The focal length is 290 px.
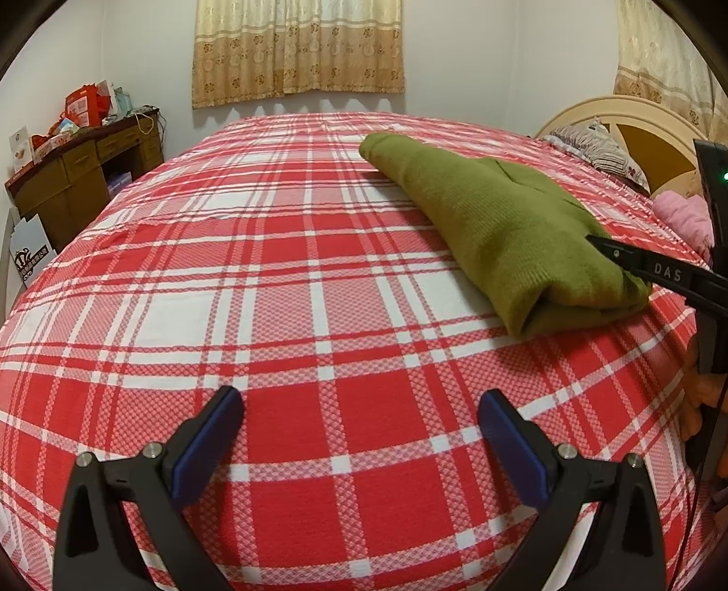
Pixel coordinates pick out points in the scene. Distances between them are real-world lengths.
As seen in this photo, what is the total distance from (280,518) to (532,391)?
12.4cm

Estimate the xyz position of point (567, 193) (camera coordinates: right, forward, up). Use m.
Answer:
(0.214, 0.230, 0.111)

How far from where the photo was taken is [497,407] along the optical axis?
0.306ft

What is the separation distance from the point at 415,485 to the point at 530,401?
6.8 centimetres

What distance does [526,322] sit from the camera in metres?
0.131

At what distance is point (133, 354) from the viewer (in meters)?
0.115

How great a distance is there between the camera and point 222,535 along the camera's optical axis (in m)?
0.065

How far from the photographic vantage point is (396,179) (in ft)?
0.826

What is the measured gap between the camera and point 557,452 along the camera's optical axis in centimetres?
6.2

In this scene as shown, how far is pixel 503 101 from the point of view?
1788 mm

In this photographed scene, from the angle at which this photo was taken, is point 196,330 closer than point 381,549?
No

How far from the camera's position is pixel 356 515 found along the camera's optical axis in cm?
7.8

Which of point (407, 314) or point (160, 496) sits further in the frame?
point (407, 314)

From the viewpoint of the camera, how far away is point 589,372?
0.123 meters

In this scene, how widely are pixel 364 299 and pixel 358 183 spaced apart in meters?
0.194

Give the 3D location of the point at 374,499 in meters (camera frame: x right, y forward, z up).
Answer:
(0.004, 0.083, -0.073)

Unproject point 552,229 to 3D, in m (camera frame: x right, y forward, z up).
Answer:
(0.100, 0.124, 0.036)

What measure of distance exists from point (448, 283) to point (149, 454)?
177mm

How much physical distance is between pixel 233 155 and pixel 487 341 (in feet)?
1.575

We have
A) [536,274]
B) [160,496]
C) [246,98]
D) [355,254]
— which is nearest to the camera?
[160,496]

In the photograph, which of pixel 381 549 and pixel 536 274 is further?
pixel 536 274

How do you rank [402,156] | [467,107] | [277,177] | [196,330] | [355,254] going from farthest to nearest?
[467,107], [277,177], [402,156], [355,254], [196,330]

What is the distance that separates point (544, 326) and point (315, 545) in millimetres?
147
